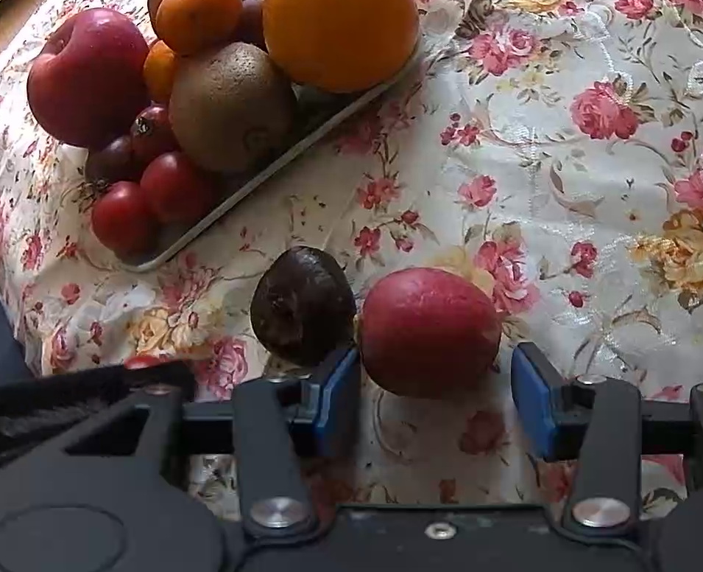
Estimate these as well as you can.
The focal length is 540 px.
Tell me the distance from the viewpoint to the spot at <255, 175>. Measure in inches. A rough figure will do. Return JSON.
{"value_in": 9}

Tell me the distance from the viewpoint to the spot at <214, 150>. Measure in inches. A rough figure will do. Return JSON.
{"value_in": 9}

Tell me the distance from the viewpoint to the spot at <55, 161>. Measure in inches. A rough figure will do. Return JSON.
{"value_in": 12}

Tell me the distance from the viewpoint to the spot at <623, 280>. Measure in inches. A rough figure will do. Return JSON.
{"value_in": 6}

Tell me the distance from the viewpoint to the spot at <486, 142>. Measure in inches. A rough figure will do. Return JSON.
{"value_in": 7}

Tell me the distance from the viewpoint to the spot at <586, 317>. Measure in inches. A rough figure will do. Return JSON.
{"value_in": 6}

